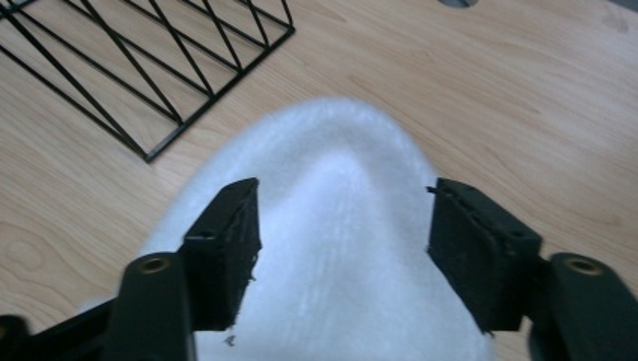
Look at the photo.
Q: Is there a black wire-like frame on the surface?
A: Yes, a black wire-like frame is visible at the upper left.
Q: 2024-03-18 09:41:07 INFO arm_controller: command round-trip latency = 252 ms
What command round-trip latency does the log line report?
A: 252 ms
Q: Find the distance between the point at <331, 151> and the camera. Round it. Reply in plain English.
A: Maybe 19 centimeters.
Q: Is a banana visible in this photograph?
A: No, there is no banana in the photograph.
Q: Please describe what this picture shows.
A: The picture shows two black gripper fingers positioned over a pale, fuzzy, rounded item on a light wood-grain surface, with part of a black wire frame at the upper left.
